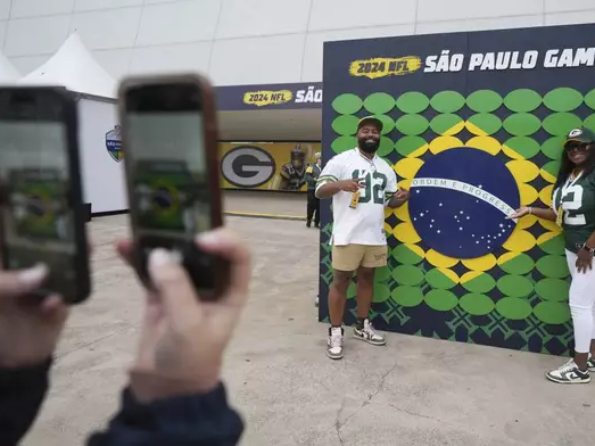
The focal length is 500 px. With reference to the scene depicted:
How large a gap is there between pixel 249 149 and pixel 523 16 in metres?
9.93

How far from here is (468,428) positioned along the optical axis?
271cm

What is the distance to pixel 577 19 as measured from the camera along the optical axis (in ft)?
41.5

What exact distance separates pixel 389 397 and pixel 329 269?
1528mm

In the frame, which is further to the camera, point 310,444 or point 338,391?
point 338,391

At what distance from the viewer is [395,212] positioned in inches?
167

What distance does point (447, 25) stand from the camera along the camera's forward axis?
13.8 m

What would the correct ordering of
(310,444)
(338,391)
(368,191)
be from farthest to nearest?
(368,191) > (338,391) > (310,444)

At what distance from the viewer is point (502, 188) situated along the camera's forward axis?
153 inches

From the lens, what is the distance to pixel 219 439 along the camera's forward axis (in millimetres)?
656

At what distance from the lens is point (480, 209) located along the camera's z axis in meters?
3.96

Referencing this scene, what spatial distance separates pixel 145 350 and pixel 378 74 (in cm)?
388

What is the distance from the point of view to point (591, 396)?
3.11 metres

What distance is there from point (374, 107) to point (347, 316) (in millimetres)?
1818

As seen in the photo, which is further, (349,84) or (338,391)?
(349,84)

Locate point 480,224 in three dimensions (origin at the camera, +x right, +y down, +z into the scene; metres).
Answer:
(1.45, 0.01, 3.97)

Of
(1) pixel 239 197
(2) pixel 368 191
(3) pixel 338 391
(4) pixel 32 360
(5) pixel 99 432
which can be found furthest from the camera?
(1) pixel 239 197

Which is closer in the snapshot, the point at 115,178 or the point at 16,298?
the point at 16,298

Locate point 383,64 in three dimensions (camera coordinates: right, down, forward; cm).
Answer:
(72, -131, 416)

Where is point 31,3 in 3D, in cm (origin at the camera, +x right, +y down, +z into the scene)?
(-1014, -834, 1926)

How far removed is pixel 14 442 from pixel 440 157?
3.70m

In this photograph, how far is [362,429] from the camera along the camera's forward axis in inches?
106

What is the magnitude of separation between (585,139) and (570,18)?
1169cm
